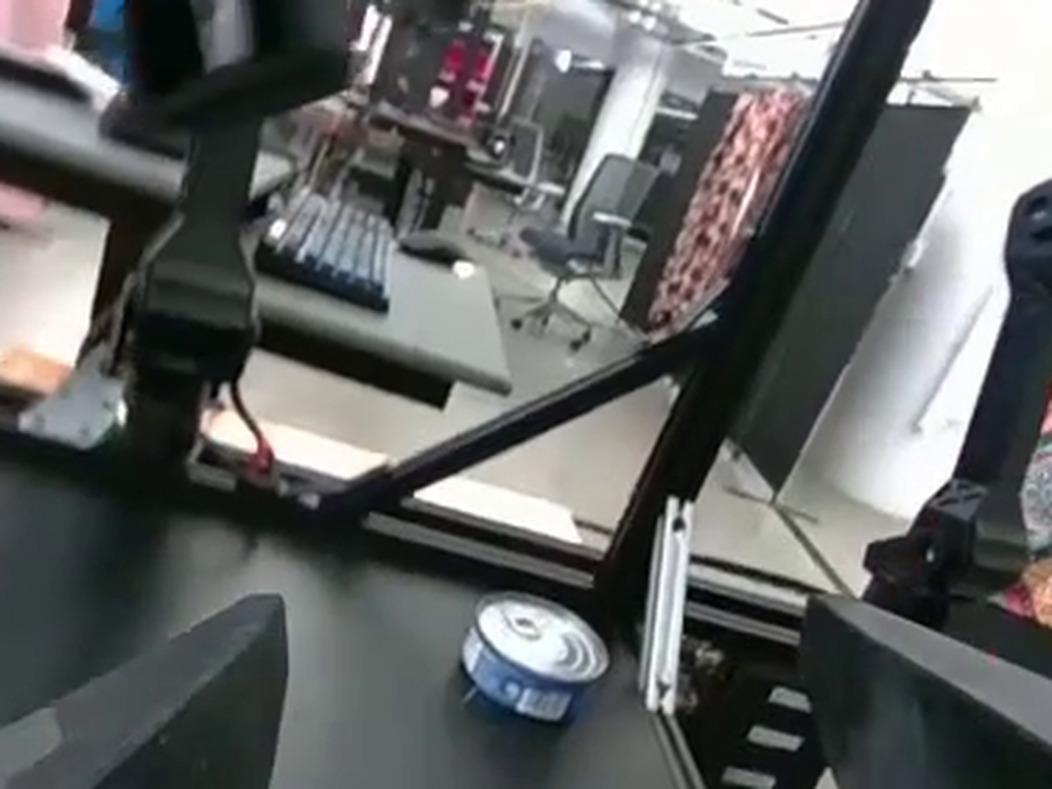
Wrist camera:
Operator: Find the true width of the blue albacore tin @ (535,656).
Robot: 7.7 centimetres
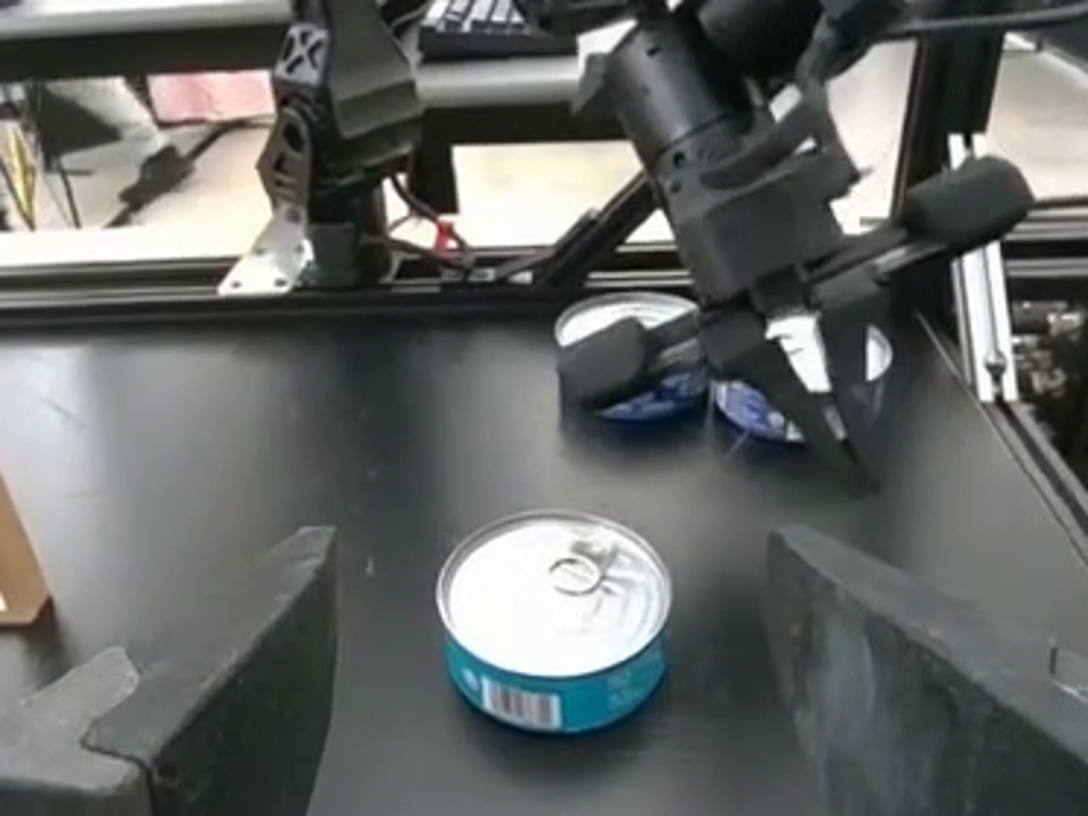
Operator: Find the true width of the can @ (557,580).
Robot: 7.9 centimetres
